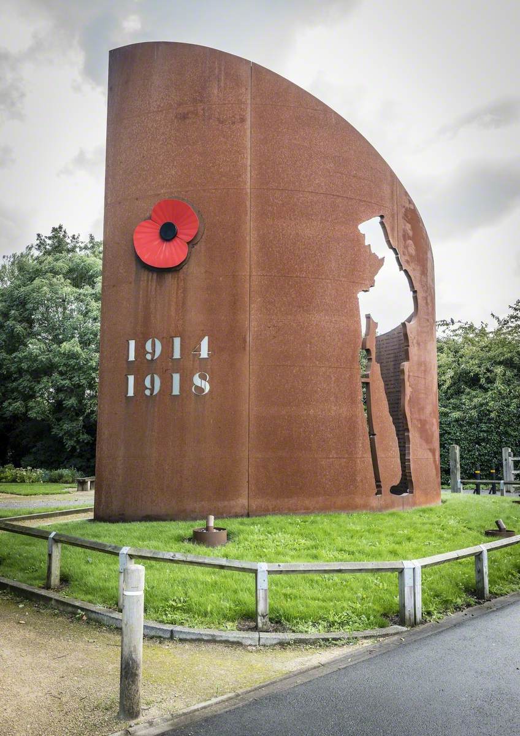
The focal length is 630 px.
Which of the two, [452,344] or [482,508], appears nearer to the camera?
[482,508]

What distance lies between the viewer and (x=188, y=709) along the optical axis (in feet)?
14.9

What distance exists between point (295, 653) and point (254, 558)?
119 inches

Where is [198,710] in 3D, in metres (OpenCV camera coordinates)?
(-0.45, 2.50, 4.56)

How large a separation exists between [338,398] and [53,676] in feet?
28.6

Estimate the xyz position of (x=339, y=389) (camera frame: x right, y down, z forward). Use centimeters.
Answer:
(166, 44, 1309)

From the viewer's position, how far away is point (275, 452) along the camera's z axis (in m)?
12.5

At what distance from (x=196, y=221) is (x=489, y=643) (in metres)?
9.69

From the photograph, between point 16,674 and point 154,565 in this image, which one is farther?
point 154,565

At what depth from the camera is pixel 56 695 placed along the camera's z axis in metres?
4.83

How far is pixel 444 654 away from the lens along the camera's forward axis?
5684 millimetres

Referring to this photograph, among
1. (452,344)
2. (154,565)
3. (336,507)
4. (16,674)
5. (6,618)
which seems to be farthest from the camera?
(452,344)

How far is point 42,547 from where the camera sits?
10.1 m

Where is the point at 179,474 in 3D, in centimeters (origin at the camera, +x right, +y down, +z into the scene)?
(-161, 212, 1247)

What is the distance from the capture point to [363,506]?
1301 centimetres

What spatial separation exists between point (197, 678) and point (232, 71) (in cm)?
1226

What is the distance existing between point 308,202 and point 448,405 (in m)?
18.0

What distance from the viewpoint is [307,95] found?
13742 mm

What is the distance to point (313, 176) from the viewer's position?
530 inches

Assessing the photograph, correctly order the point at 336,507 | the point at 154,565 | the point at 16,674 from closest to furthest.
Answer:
the point at 16,674 < the point at 154,565 < the point at 336,507

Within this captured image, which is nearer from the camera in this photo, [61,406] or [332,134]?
[332,134]

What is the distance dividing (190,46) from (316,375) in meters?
7.77

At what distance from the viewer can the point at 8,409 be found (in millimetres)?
30641
